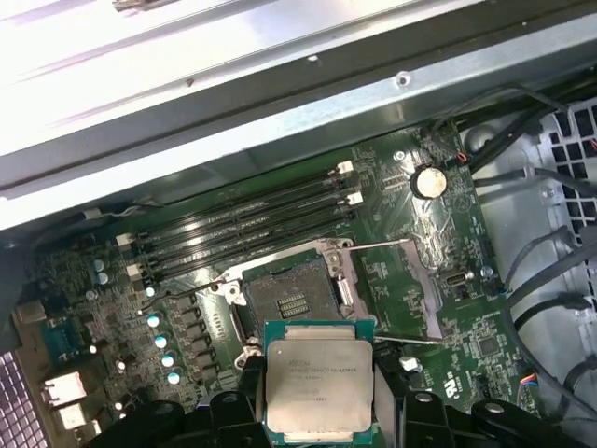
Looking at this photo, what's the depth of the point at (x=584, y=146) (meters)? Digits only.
0.233
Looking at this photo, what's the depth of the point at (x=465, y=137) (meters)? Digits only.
0.269
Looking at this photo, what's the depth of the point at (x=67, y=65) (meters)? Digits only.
0.260
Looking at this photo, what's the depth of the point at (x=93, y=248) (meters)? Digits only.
0.252
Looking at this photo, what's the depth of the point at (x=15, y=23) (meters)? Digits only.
0.259
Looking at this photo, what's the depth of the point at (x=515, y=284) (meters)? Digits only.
0.270
